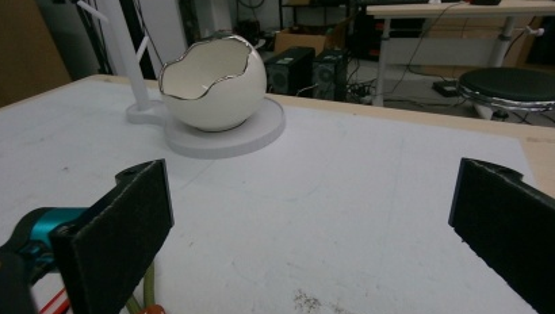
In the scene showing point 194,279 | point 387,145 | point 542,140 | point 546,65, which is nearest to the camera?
point 194,279

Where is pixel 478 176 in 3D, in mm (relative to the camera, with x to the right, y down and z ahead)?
(56, 5, 81)

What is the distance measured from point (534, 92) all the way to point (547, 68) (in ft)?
4.658

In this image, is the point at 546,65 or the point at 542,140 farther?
the point at 546,65

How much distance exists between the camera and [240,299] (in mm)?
202

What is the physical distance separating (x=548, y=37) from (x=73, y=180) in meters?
2.531

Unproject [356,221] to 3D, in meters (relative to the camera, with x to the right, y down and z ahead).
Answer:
(0.069, 0.056, 0.255)

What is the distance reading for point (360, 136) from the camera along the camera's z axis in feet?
1.222

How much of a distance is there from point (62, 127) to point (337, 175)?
16.77 inches

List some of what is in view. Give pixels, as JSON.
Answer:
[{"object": "bowl", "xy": [211, 84]}]

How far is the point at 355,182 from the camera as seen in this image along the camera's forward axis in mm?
298

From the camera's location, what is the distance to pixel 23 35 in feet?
4.761

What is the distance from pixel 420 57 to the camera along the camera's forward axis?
1699 millimetres

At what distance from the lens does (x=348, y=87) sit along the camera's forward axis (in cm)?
199.0

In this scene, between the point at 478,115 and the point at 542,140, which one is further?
the point at 478,115

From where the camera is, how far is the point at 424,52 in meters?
1.679

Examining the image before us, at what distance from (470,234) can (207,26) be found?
3017mm

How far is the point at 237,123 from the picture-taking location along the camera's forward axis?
14.72 inches
